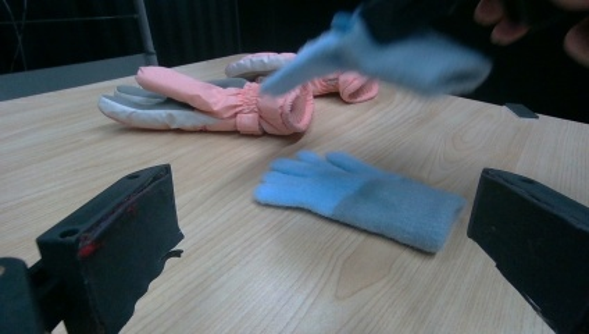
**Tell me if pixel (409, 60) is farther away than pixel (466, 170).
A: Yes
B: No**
B

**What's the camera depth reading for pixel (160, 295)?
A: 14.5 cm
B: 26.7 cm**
A

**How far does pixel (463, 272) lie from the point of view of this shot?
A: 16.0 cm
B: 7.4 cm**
A

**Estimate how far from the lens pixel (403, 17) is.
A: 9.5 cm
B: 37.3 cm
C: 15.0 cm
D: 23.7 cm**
C

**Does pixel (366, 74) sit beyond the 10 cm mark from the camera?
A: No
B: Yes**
B

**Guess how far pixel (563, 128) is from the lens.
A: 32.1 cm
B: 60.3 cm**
A

